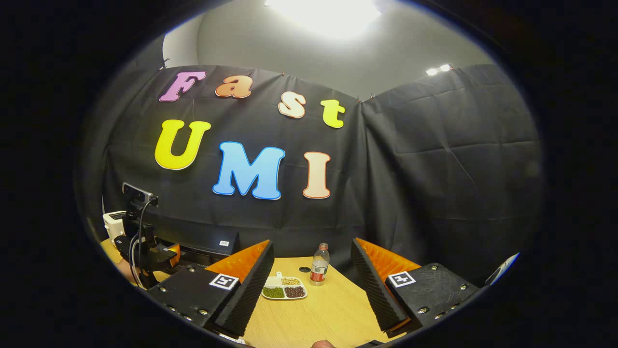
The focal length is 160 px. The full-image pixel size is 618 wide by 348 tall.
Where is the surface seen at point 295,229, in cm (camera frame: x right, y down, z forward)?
(-7.1, 29.7, 74.2)

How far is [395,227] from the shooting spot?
29.29 inches

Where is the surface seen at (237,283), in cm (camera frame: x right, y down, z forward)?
(-4.1, 6.9, 6.2)

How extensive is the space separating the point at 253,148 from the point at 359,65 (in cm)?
159.6

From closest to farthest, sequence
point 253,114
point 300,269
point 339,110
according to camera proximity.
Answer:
point 300,269, point 253,114, point 339,110

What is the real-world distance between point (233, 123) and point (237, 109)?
0.098m

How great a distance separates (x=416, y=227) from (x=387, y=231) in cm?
16.9

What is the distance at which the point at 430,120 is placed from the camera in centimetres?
65.6

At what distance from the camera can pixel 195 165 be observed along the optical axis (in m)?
0.589

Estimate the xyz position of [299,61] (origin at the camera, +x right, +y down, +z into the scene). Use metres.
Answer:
(-0.096, -1.211, 1.062)

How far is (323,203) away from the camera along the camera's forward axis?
832 millimetres

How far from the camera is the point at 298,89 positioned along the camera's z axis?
0.907 metres

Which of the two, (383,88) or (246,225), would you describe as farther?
(383,88)

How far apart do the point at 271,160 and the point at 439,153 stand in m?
0.892

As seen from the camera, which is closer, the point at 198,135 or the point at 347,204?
the point at 198,135

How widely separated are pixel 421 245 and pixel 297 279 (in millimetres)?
655

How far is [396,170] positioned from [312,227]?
1.971ft

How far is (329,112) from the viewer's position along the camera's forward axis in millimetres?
967

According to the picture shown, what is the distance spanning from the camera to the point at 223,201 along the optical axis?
2.055 ft

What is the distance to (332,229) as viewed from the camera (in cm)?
82.6

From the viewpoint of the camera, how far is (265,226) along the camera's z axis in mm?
686

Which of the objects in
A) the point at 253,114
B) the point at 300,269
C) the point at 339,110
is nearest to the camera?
the point at 300,269

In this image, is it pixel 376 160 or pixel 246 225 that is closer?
pixel 246 225
